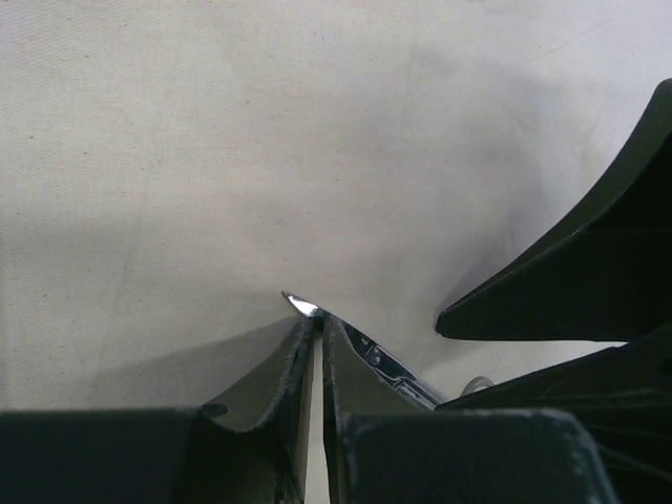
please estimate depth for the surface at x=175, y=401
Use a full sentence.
Measured from the camera, the surface at x=175, y=401 is 12.8 centimeters away.
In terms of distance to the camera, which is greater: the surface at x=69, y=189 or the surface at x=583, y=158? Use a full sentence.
As for the surface at x=69, y=189 and the surface at x=583, y=158, the farther away is the surface at x=583, y=158.
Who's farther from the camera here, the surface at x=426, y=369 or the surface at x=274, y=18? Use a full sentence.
Out of the surface at x=426, y=369 and the surface at x=274, y=18, the one further from the camera is the surface at x=426, y=369.
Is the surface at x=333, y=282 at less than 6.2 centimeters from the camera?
no
